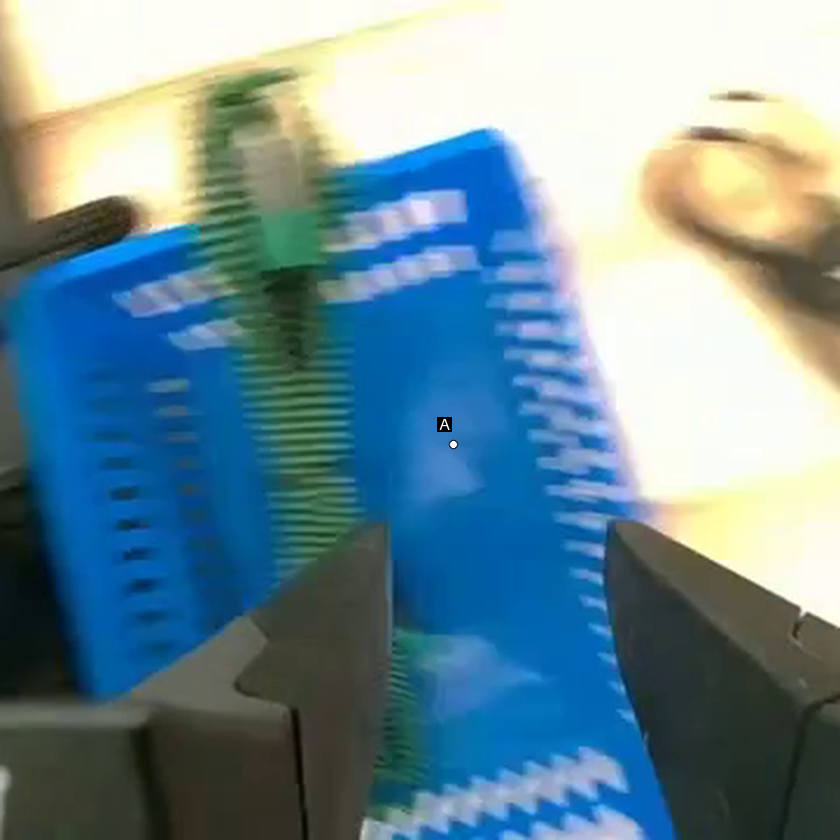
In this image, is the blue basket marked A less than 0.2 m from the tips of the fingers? yes
